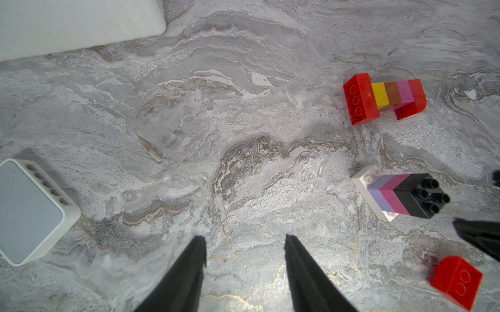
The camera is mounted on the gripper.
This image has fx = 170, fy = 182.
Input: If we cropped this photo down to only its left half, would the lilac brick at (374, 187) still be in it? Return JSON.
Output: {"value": "no"}
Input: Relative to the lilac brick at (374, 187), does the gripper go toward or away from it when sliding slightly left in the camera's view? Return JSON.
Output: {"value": "away from"}
